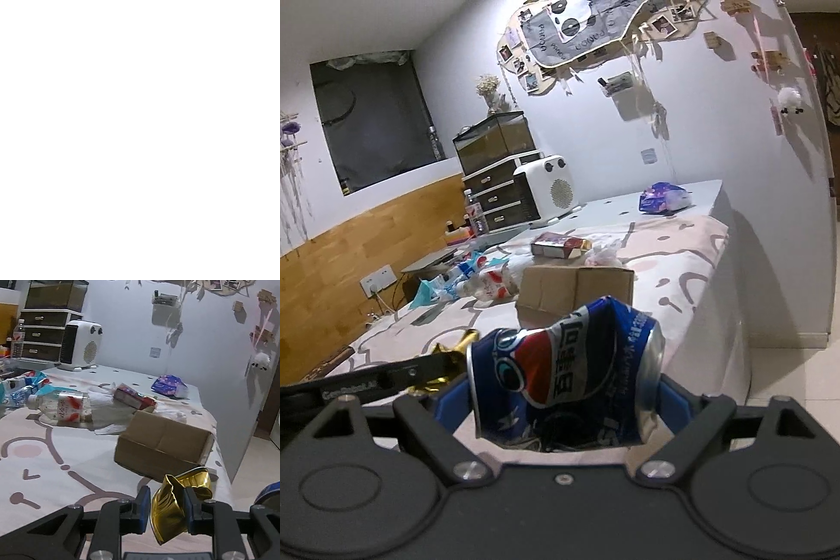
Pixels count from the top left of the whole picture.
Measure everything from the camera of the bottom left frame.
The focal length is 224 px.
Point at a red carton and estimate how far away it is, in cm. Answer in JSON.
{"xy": [135, 398], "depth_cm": 44.1}
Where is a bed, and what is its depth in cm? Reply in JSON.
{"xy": [18, 461], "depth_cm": 27.6}
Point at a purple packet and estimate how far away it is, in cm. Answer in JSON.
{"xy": [169, 384], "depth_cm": 81.7}
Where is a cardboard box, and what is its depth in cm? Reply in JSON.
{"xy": [165, 446], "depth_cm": 31.7}
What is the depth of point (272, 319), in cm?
102.0
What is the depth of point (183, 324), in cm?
109.7
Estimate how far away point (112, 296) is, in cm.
105.6
